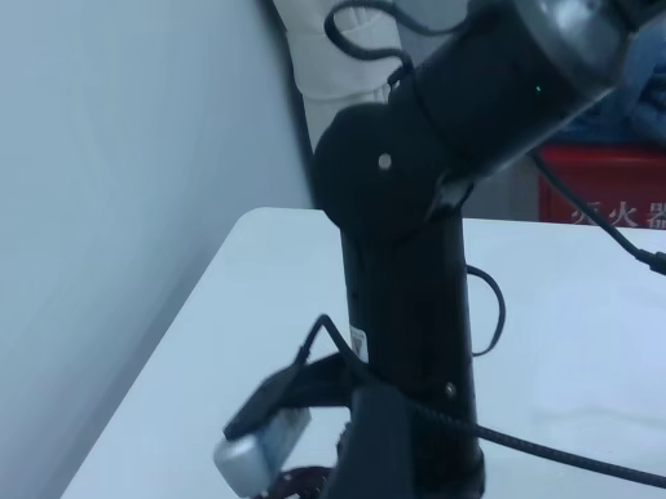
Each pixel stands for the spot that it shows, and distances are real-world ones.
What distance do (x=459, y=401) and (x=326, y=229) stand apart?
59.9 cm

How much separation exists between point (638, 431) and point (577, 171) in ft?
3.122

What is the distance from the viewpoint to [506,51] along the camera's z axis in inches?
13.21

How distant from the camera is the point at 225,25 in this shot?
119.6 centimetres

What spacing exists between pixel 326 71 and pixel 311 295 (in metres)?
0.589

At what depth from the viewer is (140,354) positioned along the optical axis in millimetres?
1018

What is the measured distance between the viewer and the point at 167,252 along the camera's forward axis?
3.505 ft

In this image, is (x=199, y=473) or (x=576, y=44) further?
(x=199, y=473)

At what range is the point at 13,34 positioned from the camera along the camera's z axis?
774mm

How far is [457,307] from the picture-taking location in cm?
41.1

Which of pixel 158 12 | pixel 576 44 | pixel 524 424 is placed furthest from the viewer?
pixel 158 12

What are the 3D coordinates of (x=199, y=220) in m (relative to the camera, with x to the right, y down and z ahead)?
(-0.195, -0.043, 1.153)

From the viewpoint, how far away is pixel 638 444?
69.6 cm

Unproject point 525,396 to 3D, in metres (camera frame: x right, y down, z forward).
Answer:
(0.183, 0.140, 0.757)

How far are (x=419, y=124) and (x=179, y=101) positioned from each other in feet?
2.537

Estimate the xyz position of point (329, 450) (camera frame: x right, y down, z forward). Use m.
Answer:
(-0.004, 0.192, 0.751)

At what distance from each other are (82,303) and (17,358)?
0.375ft

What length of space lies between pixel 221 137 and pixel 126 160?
258mm

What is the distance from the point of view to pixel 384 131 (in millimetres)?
365

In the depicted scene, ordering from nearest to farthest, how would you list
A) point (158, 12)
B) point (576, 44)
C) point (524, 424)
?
point (576, 44), point (524, 424), point (158, 12)

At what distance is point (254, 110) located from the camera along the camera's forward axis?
1311mm

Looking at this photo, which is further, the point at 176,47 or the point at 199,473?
the point at 176,47

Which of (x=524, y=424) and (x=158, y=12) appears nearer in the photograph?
(x=524, y=424)
